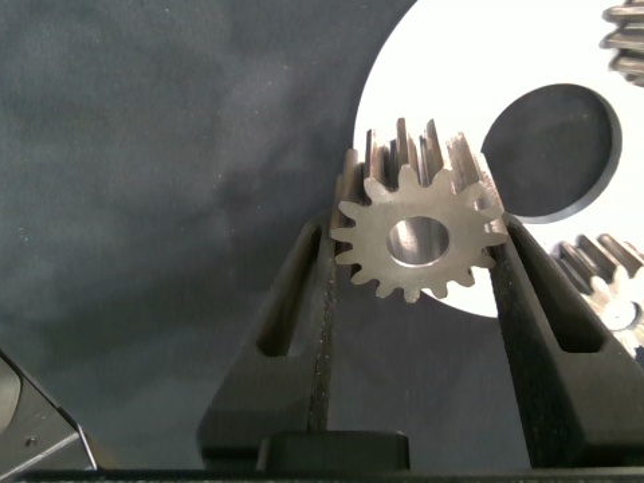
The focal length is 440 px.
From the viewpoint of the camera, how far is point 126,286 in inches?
7.63

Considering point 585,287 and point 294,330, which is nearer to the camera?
point 294,330

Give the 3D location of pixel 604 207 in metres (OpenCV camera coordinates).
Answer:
(0.104, -0.013, 0.150)

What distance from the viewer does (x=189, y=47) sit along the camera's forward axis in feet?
0.488

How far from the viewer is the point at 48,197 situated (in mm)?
179

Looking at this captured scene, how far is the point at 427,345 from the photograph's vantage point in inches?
7.63

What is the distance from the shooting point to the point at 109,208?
17.8 centimetres

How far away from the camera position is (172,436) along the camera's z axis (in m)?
0.234

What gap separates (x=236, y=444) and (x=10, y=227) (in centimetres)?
16.7

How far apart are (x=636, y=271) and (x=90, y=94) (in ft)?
0.634

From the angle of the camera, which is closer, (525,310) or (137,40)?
(525,310)

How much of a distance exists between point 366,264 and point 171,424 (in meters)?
0.173

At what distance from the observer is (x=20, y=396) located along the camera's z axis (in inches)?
12.34

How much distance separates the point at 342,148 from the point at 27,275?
0.144 m

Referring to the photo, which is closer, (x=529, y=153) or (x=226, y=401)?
(x=226, y=401)

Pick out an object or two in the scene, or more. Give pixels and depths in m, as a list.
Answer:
- smaller gear (419, 248): 0.109 m

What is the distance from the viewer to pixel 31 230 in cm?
18.6

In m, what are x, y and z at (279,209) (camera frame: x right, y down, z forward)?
(-0.016, -0.012, 0.171)
